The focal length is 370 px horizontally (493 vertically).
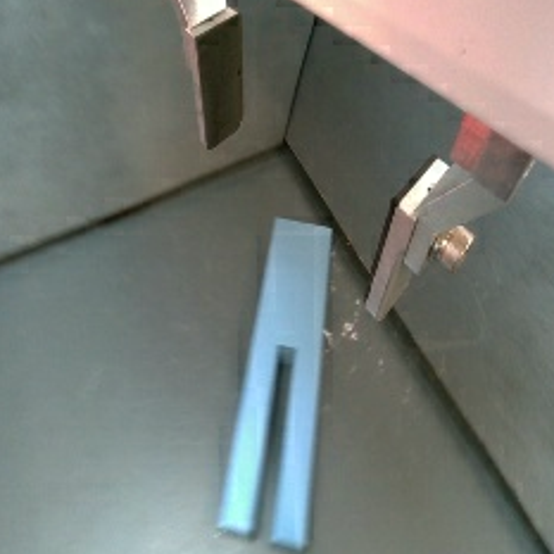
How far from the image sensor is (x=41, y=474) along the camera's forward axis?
0.19 m

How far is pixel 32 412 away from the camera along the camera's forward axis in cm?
20.4

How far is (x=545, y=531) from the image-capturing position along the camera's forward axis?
17.5 centimetres

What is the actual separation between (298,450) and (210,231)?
0.454 feet

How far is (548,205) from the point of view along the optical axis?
193 mm

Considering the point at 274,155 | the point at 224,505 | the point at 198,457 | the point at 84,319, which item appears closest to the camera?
the point at 224,505

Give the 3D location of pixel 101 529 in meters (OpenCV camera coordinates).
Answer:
(-0.086, 0.092, 0.178)

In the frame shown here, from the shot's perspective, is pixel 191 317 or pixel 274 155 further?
pixel 274 155

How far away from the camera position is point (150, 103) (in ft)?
0.88

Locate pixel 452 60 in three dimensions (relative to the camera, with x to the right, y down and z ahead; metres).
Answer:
(0.031, -0.028, 0.065)

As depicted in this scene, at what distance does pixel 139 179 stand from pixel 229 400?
0.14 m

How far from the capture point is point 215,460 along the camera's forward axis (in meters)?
0.20

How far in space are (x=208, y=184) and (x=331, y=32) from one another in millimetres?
133

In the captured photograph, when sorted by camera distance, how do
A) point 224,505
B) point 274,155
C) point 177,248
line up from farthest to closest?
point 274,155
point 177,248
point 224,505

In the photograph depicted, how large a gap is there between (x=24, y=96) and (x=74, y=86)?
1.21 inches

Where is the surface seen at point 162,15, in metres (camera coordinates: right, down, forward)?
(-0.082, -0.141, 0.263)

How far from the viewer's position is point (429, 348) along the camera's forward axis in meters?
0.22

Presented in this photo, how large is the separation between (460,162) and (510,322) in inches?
5.19

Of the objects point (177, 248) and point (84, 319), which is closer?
point (84, 319)

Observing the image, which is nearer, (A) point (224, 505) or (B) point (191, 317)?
(A) point (224, 505)

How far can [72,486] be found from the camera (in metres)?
0.19

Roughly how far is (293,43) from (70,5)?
16.3cm

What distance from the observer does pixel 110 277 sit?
250 millimetres
